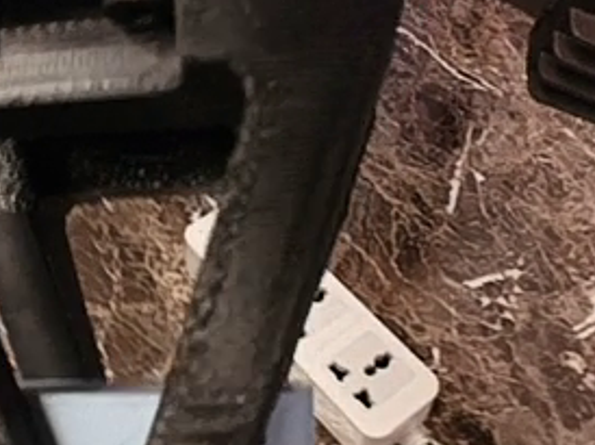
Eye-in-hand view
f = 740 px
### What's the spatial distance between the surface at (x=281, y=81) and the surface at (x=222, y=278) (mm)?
18 mm

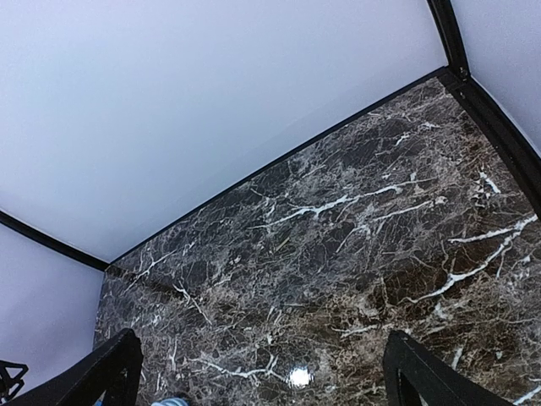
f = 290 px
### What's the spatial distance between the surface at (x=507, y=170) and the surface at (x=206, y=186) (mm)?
581 mm

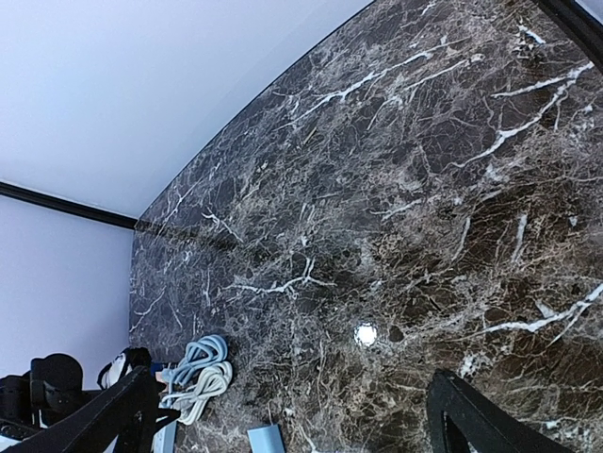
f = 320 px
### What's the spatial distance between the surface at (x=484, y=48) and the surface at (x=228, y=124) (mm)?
504 mm

